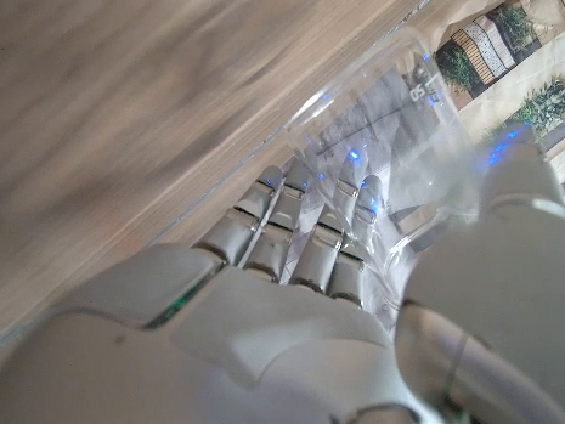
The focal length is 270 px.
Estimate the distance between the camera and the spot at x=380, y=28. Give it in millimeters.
It's roughly 254 millimetres from the lens.
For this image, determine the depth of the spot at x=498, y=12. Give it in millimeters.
I'd estimate 544 millimetres.
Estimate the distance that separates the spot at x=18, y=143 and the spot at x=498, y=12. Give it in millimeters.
Best guess: 818 millimetres.
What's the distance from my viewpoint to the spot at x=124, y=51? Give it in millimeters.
Depth: 90 millimetres.
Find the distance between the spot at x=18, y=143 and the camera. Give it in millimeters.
Roughly 94 millimetres from the viewpoint.
